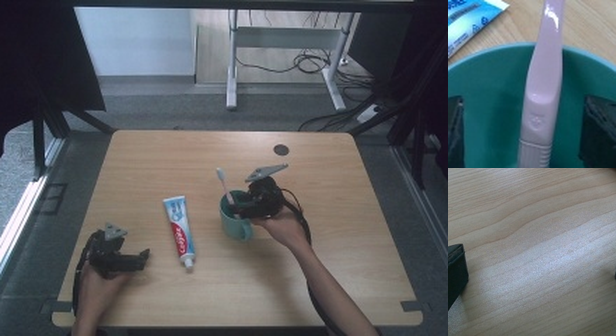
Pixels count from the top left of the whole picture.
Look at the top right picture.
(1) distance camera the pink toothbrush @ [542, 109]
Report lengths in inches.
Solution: 4.4 inches
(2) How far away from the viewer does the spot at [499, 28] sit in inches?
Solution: 10.1 inches
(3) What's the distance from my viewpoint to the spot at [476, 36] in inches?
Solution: 10.0 inches
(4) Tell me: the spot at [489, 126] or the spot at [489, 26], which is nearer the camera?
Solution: the spot at [489, 126]
